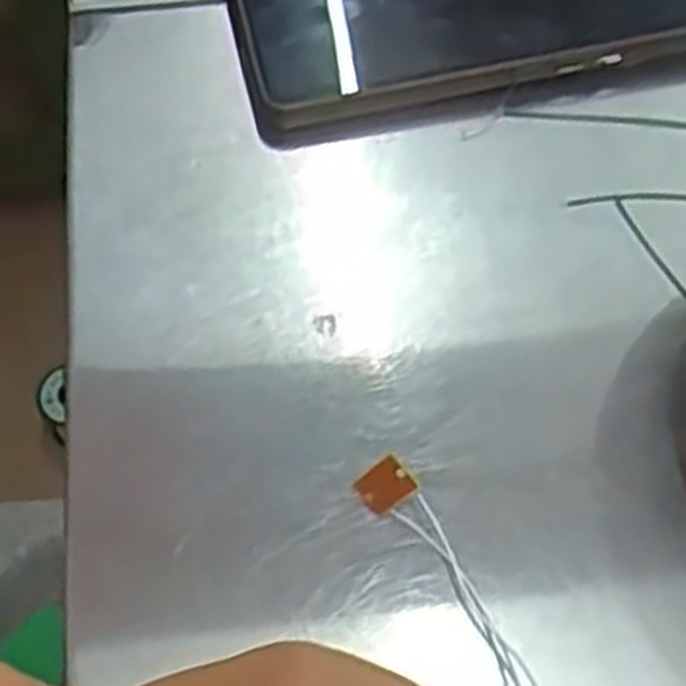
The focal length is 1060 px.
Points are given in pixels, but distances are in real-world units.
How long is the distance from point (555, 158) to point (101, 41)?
6.45 inches

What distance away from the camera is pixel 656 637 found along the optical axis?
28.2cm

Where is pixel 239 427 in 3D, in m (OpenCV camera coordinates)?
(-0.030, 0.024, 0.308)

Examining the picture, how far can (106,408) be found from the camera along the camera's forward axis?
30.6 centimetres

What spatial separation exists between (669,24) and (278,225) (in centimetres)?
15.3

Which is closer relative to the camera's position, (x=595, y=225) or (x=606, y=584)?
(x=606, y=584)

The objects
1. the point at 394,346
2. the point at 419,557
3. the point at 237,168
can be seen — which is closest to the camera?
the point at 419,557

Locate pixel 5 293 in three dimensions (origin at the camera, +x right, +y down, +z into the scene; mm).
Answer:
(-385, -57, 1211)

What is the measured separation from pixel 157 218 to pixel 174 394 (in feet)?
0.203

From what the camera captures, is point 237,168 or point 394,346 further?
point 237,168

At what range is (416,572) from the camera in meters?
0.287

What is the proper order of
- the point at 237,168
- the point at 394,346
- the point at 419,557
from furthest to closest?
the point at 237,168, the point at 394,346, the point at 419,557

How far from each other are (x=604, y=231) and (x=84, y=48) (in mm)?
191

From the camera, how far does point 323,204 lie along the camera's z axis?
342mm

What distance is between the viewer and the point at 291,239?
13.17 inches

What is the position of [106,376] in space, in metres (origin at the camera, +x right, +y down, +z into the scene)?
(-0.068, 0.010, 0.308)

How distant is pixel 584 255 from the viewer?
33.2cm

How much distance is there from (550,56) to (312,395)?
0.144 metres

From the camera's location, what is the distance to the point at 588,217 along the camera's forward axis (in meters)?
0.339

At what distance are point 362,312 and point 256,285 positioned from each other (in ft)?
0.111

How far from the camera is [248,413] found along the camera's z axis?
30.9 centimetres

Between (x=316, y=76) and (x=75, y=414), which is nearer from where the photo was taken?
(x=75, y=414)

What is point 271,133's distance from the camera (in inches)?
13.97
